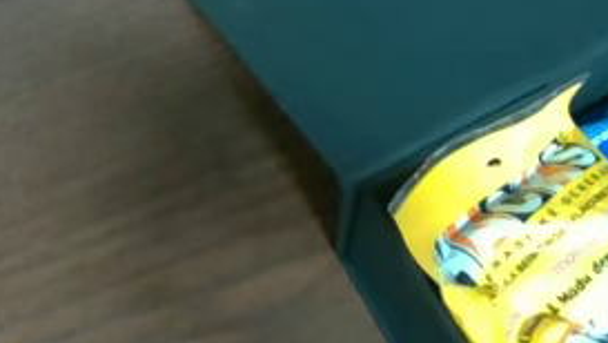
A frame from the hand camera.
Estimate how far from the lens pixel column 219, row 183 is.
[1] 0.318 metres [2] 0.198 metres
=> 1
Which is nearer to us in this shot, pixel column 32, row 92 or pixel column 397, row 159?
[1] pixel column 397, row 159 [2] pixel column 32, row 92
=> 1
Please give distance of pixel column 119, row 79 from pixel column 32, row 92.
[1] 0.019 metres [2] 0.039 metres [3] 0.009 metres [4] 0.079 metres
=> 2
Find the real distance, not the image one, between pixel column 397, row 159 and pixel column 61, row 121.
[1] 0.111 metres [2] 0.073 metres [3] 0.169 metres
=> 3
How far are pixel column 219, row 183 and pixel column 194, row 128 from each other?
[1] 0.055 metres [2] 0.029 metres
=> 2
